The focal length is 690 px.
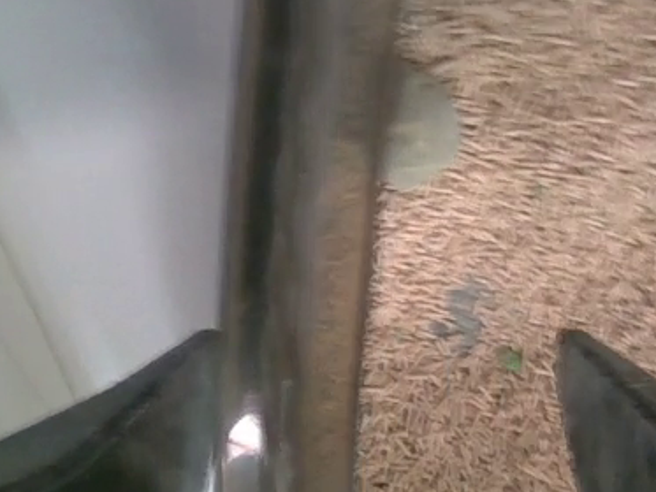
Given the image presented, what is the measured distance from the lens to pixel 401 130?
0.617 ft

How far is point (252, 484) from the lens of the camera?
0.157 meters

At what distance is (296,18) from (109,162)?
9.7 centimetres

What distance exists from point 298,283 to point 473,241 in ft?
0.265

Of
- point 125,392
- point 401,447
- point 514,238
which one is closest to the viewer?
point 125,392

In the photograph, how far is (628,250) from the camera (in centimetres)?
19.3

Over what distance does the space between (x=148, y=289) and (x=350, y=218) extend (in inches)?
4.73

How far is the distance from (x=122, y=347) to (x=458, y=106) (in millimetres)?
131

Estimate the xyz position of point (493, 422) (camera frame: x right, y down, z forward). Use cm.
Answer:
(5.4, 5.8, 21.9)

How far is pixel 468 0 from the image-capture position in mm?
170

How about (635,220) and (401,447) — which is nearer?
(635,220)

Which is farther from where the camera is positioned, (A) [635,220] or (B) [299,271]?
(A) [635,220]

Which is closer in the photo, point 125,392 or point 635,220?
point 125,392

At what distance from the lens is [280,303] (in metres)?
0.142

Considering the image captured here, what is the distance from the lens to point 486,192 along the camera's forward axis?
0.192 metres

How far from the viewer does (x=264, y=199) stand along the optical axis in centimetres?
14.3

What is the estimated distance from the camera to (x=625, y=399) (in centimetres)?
9.7

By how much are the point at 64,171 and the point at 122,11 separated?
0.049 metres

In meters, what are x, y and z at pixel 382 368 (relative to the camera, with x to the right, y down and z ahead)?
(0.017, 0.038, 0.210)

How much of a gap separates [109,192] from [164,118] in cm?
2.8

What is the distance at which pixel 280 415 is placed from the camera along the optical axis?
0.464 ft

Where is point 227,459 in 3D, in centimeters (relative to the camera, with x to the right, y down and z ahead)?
(-2.2, 4.8, 15.7)

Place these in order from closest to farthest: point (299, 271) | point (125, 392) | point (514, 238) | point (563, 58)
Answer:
point (125, 392)
point (299, 271)
point (563, 58)
point (514, 238)
